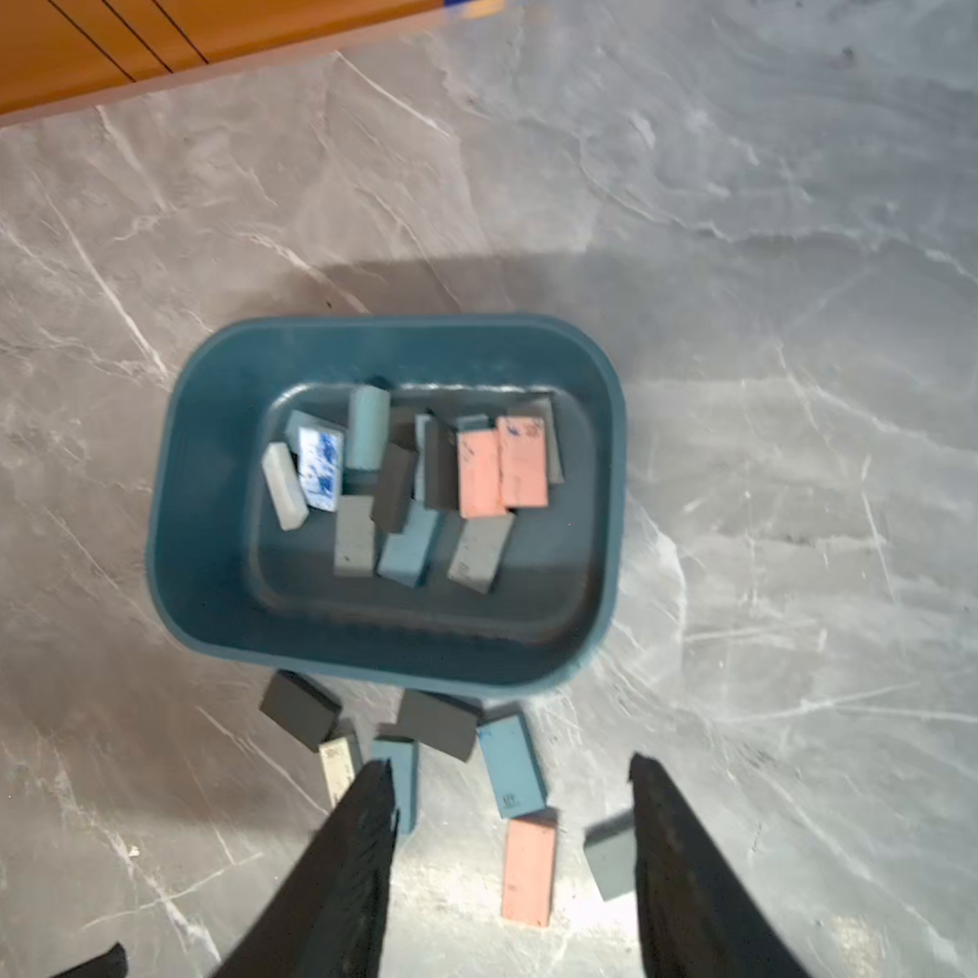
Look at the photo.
(1) A lid slides in horizontally and hides the white eraser near x=276, y=460 only after hiding the grey-blue eraser near x=504, y=735. From which side of the image does it enter: left or right?
Solution: Right.
(2) Making a two-panel strip of the grey-blue eraser near x=504, y=735 and the white eraser near x=276, y=460 arranged as they are in the photo, which panel goes on the right, the white eraser near x=276, y=460 or the grey-blue eraser near x=504, y=735?
Solution: The grey-blue eraser.
